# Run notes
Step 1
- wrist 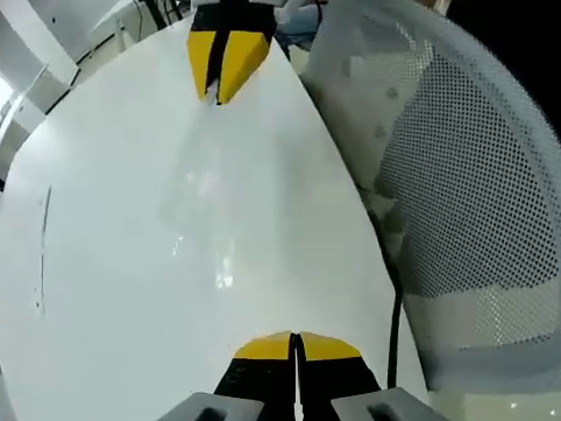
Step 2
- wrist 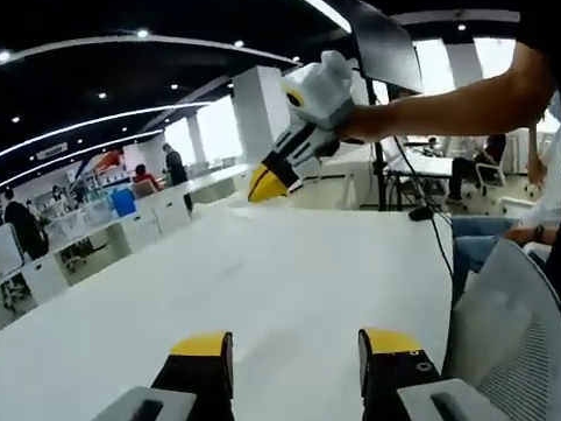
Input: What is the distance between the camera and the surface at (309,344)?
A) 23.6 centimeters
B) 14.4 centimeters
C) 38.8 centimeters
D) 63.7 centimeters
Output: C)
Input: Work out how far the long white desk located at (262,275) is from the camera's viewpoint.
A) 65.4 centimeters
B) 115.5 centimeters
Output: A)
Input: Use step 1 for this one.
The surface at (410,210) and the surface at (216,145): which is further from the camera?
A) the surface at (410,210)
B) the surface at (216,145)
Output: B)
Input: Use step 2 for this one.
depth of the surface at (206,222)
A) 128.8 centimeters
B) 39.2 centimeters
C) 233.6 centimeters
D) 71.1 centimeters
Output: A)
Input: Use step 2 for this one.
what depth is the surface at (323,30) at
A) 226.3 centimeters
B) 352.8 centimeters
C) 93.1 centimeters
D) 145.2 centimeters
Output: B)
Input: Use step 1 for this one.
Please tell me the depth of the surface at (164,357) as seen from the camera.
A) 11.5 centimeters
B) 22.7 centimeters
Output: B)
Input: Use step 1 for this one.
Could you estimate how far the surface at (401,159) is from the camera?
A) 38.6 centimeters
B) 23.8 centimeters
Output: B)
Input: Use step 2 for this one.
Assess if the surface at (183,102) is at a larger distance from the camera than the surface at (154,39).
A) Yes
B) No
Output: A)
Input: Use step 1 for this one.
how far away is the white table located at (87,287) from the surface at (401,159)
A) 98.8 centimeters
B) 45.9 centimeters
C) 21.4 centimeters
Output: B)
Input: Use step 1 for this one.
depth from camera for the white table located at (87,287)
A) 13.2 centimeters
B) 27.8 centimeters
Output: B)
